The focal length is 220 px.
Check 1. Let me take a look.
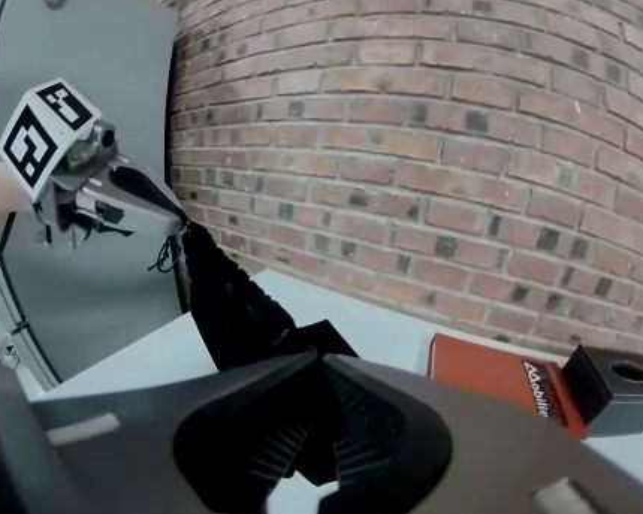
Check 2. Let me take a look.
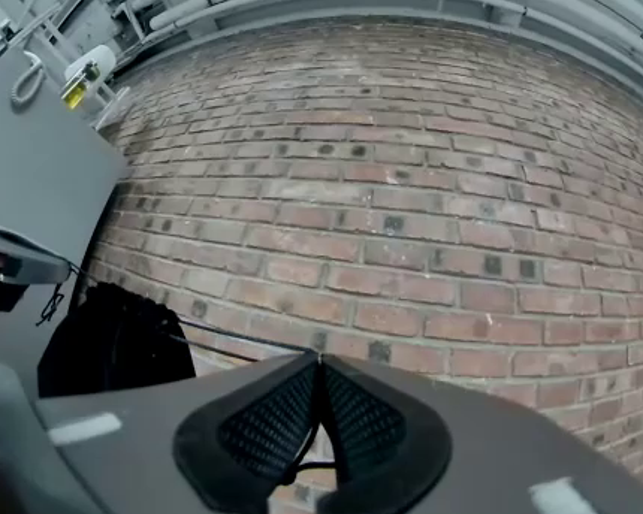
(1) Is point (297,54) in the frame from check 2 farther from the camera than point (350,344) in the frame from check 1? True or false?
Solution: true
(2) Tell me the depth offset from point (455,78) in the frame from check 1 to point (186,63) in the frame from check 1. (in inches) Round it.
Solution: ~9 in
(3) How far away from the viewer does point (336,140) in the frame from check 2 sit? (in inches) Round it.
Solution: ~20 in
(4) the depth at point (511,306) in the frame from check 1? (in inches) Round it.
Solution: ~15 in
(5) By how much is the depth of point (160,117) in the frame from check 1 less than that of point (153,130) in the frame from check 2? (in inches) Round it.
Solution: 7 in
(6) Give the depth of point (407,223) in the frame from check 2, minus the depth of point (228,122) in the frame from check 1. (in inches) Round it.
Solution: -4 in
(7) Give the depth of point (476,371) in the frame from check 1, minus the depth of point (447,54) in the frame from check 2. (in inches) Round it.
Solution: -10 in
